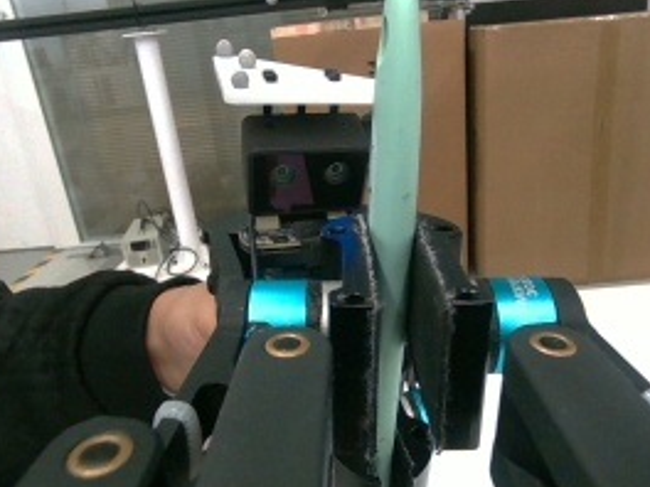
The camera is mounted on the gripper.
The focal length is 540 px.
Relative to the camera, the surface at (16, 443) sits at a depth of 32.6cm.
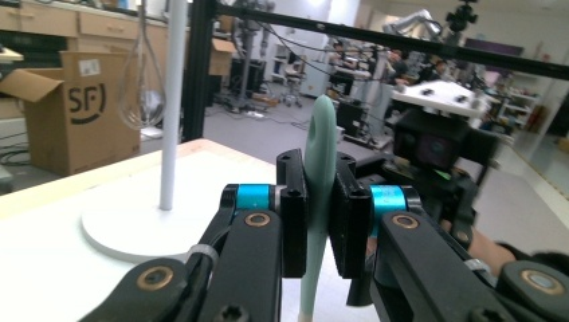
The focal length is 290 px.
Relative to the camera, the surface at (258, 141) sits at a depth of 270.3cm.
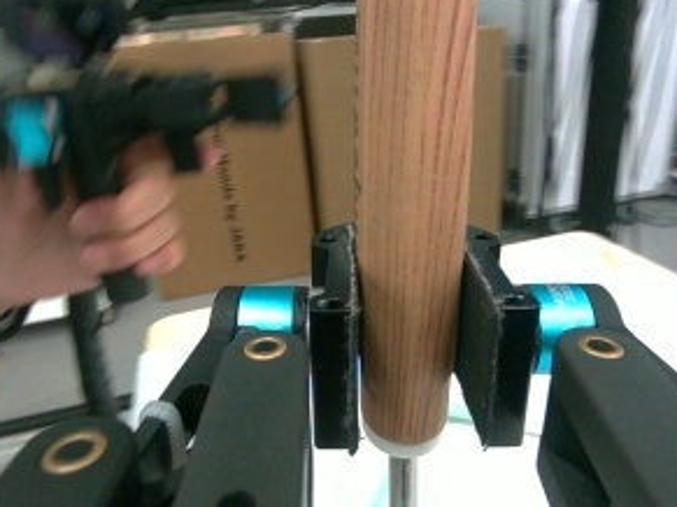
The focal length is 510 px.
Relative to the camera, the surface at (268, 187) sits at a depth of 189.1cm.
